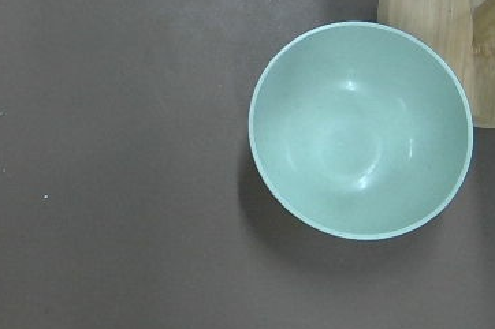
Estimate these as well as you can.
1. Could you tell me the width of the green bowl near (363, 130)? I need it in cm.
Roughly 13.3 centimeters.
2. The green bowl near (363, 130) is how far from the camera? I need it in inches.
The green bowl near (363, 130) sits about 16.7 inches away.
